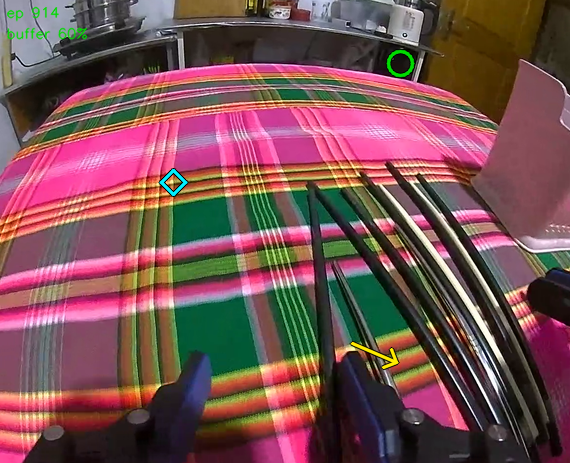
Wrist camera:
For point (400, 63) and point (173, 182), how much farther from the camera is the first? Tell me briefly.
Point (400, 63) is 44.0 inches farther back.
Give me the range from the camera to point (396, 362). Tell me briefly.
Close to 4.9 inches.
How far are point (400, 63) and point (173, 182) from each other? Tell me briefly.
They're about 61.8 inches apart.
